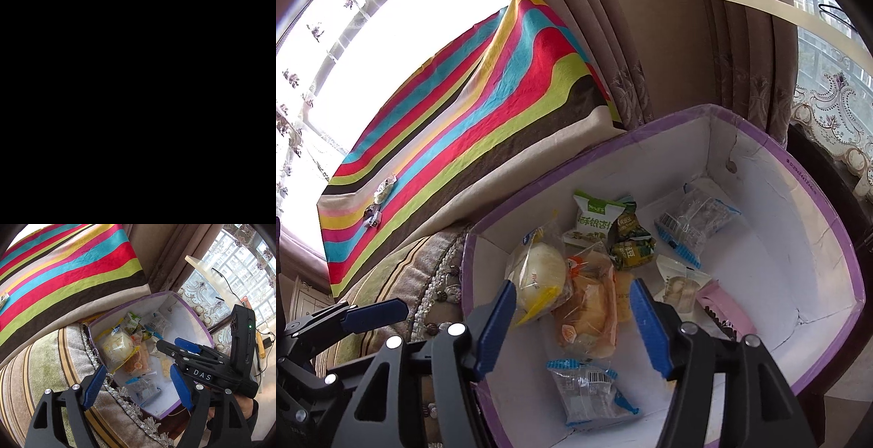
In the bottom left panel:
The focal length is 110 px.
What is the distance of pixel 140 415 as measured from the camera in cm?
11.8

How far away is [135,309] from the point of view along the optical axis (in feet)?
0.966

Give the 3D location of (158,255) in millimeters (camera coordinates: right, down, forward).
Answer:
(165, -698, 676)

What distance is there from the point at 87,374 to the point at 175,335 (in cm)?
36.0

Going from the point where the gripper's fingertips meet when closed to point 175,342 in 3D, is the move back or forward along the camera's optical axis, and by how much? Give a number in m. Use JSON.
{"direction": "forward", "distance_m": 0.091}

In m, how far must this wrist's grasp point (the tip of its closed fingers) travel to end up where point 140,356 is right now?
0.145

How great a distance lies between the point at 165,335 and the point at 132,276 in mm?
238

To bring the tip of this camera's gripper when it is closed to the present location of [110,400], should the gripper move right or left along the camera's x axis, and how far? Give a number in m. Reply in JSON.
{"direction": "left", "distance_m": 0.031}

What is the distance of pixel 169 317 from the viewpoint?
0.411m

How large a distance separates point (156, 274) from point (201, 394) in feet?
3.263

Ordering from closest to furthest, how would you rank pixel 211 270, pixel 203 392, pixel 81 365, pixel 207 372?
pixel 203 392 < pixel 207 372 < pixel 81 365 < pixel 211 270

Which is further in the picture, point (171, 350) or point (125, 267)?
point (125, 267)

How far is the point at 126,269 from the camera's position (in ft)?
0.822

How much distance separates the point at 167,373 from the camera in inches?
11.68

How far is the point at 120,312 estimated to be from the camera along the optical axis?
25.6 cm

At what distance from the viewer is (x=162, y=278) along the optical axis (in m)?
0.746

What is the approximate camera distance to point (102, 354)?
230 mm

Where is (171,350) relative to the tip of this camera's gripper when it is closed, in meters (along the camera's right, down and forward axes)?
(0.047, -0.017, 0.014)

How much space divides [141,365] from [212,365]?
178 millimetres

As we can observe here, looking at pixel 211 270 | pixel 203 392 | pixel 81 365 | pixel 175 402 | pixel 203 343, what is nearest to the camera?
pixel 203 392

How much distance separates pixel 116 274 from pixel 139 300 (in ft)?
0.329

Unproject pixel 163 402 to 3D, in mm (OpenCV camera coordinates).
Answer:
(70, 179, 253)

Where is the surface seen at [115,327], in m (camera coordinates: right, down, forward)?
(-0.052, -0.025, 0.242)

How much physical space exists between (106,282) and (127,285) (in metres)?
0.052

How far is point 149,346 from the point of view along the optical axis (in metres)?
0.332

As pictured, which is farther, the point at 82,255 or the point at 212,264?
the point at 212,264

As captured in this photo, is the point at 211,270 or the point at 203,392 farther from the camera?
the point at 211,270
